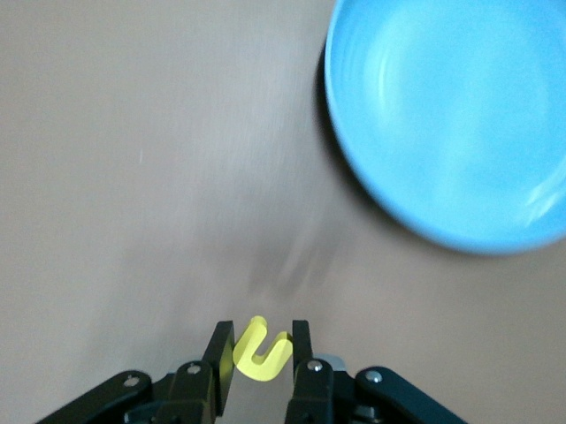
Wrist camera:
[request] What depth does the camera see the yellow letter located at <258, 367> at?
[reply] The estimated depth of the yellow letter located at <258, 367> from the camera is 142 mm.
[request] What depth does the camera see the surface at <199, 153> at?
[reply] The estimated depth of the surface at <199, 153> from the camera is 201 mm.
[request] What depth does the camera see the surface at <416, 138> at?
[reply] The estimated depth of the surface at <416, 138> from the camera is 207 mm.
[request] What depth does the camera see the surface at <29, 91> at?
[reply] The estimated depth of the surface at <29, 91> from the camera is 193 mm.
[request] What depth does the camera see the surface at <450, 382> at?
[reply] The estimated depth of the surface at <450, 382> from the camera is 212 mm.
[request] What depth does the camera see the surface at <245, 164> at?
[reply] The estimated depth of the surface at <245, 164> from the camera is 203 mm.
